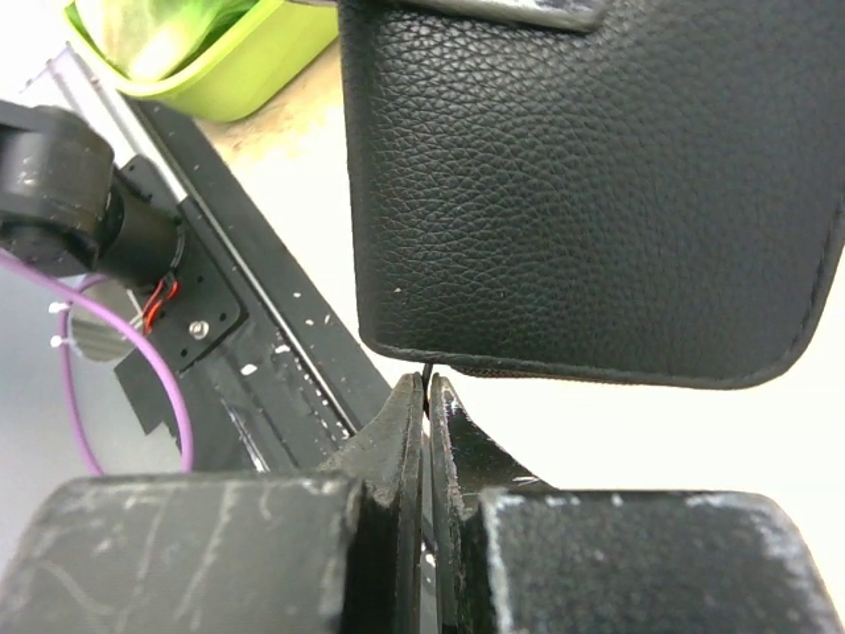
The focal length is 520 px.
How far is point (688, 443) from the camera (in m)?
0.280
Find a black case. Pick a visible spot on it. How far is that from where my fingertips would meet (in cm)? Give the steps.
Where the fingertips would meet: at (428, 387), depth ≈ 14.9 cm
Black case: at (609, 204), depth ≈ 10.3 cm
Ahead = object depth - fingertip depth = 10.3 - 14.9 = -4.6 cm
Right of the fingertips ≈ 3.6 cm
Down from the fingertips ≈ -4.2 cm
Straight-line distance = √(ahead² + right² + down²) = √((-4.6)² + 3.6² + (-4.2)²) = 7.2 cm
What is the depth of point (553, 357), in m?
0.116
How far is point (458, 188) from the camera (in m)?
0.106
